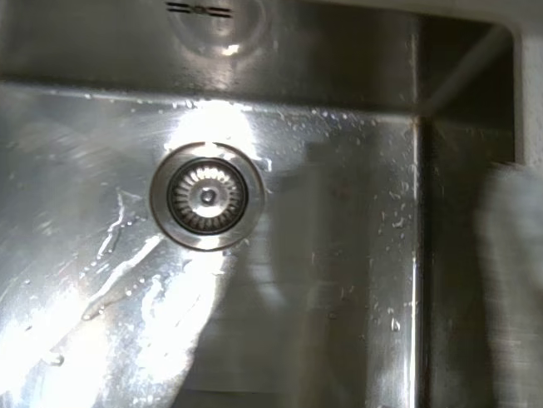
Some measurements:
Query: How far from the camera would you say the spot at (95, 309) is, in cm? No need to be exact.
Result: approx. 58 cm
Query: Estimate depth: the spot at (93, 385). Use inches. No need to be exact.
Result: approx. 23 in
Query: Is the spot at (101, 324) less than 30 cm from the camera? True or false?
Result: false
